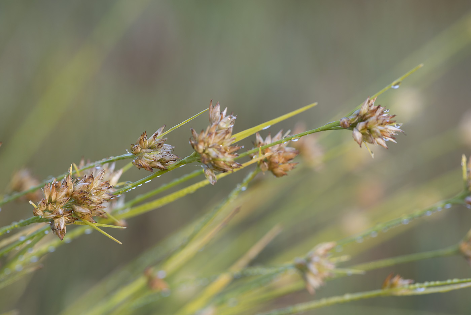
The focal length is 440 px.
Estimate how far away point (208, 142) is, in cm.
5.7
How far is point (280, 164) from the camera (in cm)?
6.8
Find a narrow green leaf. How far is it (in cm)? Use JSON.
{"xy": [269, 123], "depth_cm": 6.3}
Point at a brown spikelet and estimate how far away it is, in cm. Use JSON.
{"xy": [216, 143], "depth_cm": 5.7}
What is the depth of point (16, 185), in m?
0.081
